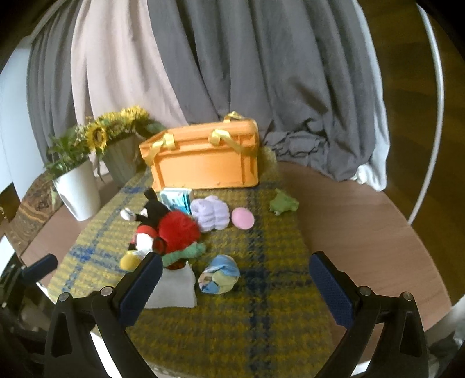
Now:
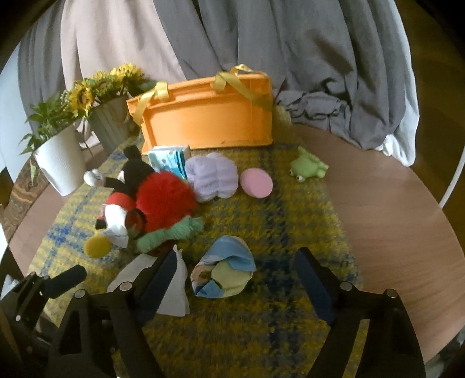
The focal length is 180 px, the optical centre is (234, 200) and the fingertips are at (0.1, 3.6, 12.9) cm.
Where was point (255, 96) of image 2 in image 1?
[243, 148]
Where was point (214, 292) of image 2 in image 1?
[213, 288]
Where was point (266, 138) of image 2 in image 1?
[253, 180]
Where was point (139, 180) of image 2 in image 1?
[159, 217]
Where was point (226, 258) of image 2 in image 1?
[221, 268]
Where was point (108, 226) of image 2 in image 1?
[139, 249]
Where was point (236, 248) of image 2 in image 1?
[227, 262]
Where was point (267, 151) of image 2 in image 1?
[253, 191]
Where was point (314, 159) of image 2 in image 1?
[288, 198]
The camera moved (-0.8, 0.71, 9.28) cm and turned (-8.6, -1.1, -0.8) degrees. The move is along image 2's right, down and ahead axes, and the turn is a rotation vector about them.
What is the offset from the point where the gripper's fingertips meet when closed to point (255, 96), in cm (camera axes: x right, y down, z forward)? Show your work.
Same point in image 1: (243, 148)
Lens distortion: too large to triangulate
Depth by eye ≈ 26.3 cm
Right of the camera ≈ 3.4 cm
Down from the camera ≈ -17.4 cm
Offset = (right, down, depth) − fingertips = (3.4, -17.4, 26.3) − (0.1, 3.6, 12.9) = (3.3, -21.0, 13.4) cm
Between the fingers? no
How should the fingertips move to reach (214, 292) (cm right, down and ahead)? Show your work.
Same point in image 1: (213, 288)
Lens distortion: too large to triangulate
Depth by eye ≈ 12.7 cm
Right of the camera ≈ -1.6 cm
Down from the camera ≈ 7.2 cm
Offset = (right, down, depth) − fingertips = (-1.6, 7.2, 12.7) − (0.1, 3.6, 12.9) = (-1.7, 3.6, -0.2) cm
Between the fingers? no
